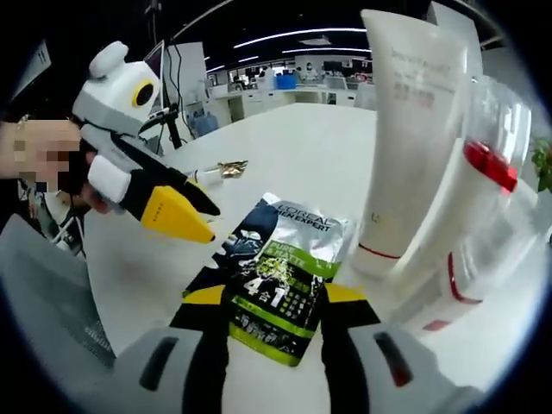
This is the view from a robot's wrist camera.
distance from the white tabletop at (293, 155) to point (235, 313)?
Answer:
29.1 centimetres
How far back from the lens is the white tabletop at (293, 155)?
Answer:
33.8 centimetres
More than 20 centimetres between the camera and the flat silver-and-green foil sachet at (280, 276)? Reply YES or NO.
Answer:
NO
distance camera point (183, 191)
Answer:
16.0 centimetres
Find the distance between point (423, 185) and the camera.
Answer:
7.5 centimetres
